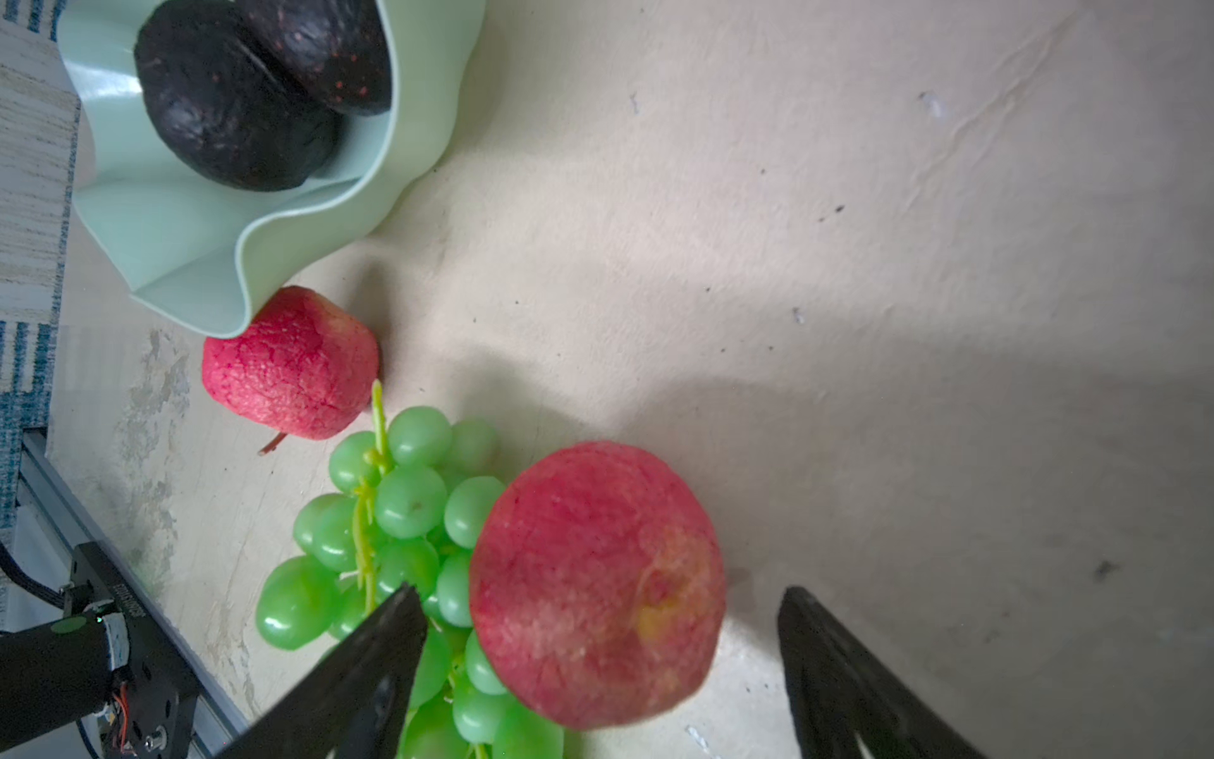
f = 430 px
the apple at pixel 596,599 width, estimated (millimetres)	54
the avocado at pixel 238,119 to the apple at pixel 596,599 dist (millimetres)	193
the fruit bowl at pixel 204,246 z-depth (millimetres)	178
